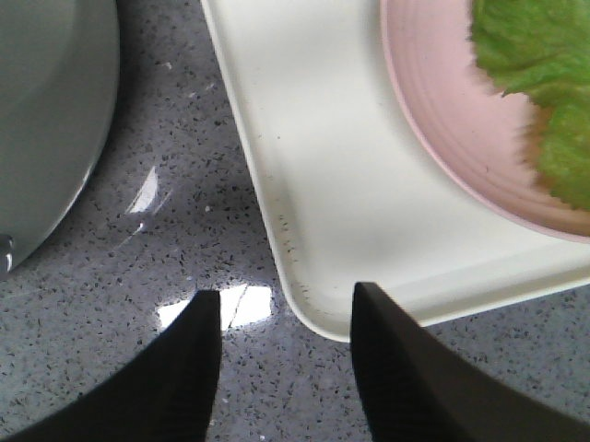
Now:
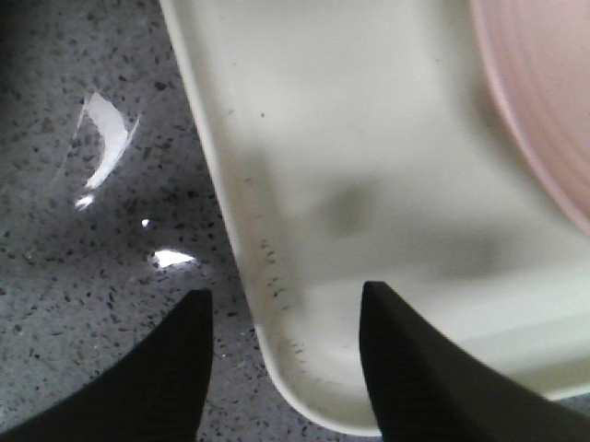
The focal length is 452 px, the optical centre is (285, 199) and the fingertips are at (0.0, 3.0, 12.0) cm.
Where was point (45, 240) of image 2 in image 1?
[142, 220]
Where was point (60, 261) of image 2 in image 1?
[150, 233]
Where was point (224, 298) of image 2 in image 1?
[255, 257]
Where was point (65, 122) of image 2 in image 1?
[160, 145]
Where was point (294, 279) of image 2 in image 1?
[300, 243]
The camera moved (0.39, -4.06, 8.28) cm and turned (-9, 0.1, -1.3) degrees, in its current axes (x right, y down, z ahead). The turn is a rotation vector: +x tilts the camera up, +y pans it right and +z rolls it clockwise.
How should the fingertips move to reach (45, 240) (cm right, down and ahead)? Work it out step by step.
In image 1: (142, 220)
Lens distortion: small
Corrected for the turn = (142, 220) rotated by (9, -0.1, 1.3) degrees = (141, 145)
Disparity in x = 141 - 45 = 96 px
Pixels from centre = 141 - 285 = -144 px
Depth = (focal length * move right - pixels from centre * move ahead) / disparity = (452 * 0.39 - (-144) * 8.28) / 96 = (176.28 - (-1192.32)) / 96 = 1368.6 / 96 = 14.3 cm
Right of the camera = (x - centre x) * depth / focal length = (45 - 285) * 14.3 / 452 = -7.6 cm
Down from the camera = (y - centre y) * depth / focal length = (240 - 199) * 14.3 / 452 = 1.3 cm
Offset = (right, down, depth) - fingertips = (-7.6, 1.3, 14.3) - (0.0, 3.0, 12.0) = (-7.6, -1.7, 2.3) cm
Between the fingers? no
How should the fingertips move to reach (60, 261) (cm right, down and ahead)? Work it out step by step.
In image 1: (150, 233)
Lens distortion: small
Corrected for the turn = (150, 233) rotated by (9, -0.1, 1.3) degrees = (149, 159)
Disparity in y = 159 - 261 = -102 px
Pixels from centre = 159 - 199 = -40 px
Depth = (focal length * move down - pixels from centre * move ahead) / disparity = (452 * (-4.06) - (-40) * 8.28) / (-102) = (-1835.12 - (-331.2)) / (-102) = -1503.92 / (-102) = 14.7 cm
Right of the camera = (x - centre x) * depth / focal length = (60 - 285) * 14.7 / 452 = -7.3 cm
Down from the camera = (y - centre y) * depth / focal length = (261 - 199) * 14.7 / 452 = 2.0 cm
Offset = (right, down, depth) - fingertips = (-7.3, 2.0, 14.7) - (0.0, 3.0, 12.0) = (-7.3, -1.0, 2.7) cm
Between the fingers? no
